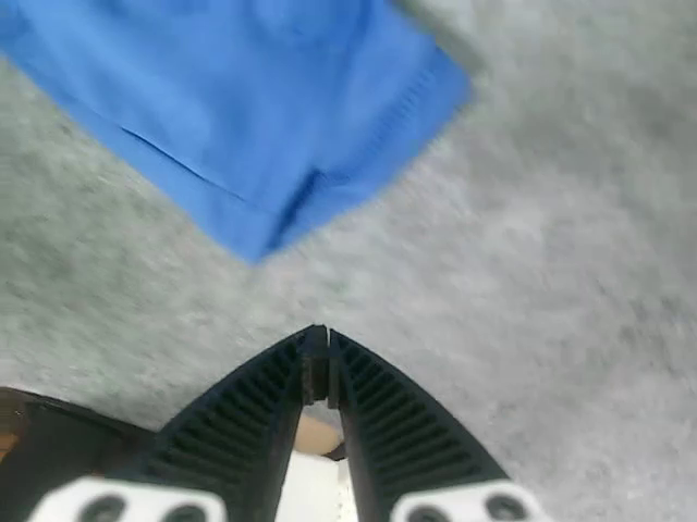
Can you tell me whether point (181, 397) or point (198, 111) is closer to the camera? Format: JSON
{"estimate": "point (198, 111)"}
Estimate depth: point (440, 351). I need it in millimetres. Format: JSON
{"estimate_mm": 228}
Which one is closer to the lens, point (182, 402) or point (190, 50), in this image? Format: JSON
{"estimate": "point (190, 50)"}
